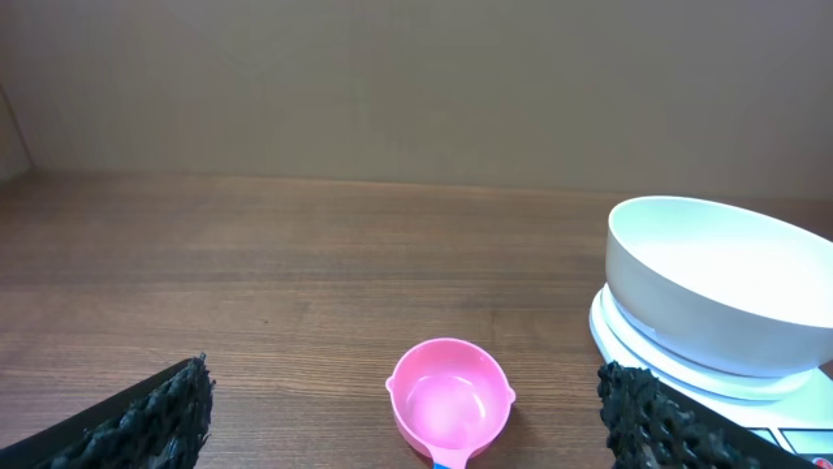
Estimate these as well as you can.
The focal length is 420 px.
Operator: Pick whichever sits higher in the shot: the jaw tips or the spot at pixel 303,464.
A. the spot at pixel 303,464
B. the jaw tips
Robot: B
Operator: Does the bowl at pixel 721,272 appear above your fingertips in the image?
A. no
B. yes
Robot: B
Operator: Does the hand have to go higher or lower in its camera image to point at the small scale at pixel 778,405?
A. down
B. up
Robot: A
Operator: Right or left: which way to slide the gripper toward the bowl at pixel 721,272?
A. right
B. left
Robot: A
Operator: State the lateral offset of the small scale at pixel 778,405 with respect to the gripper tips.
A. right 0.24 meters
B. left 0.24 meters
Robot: A
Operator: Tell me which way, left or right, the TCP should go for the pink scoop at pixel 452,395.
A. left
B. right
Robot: B
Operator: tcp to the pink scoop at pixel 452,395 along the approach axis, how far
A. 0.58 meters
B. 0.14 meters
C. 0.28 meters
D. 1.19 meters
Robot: B
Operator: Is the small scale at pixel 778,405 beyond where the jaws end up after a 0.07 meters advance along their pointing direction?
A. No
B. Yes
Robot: B
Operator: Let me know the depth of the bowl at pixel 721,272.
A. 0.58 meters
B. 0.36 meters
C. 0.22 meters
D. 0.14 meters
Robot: B
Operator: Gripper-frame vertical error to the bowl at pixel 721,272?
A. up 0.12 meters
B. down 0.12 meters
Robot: B
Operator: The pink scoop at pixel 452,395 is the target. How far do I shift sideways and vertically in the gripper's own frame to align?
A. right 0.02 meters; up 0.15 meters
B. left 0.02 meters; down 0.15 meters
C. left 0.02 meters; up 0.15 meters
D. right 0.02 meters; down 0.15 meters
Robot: D
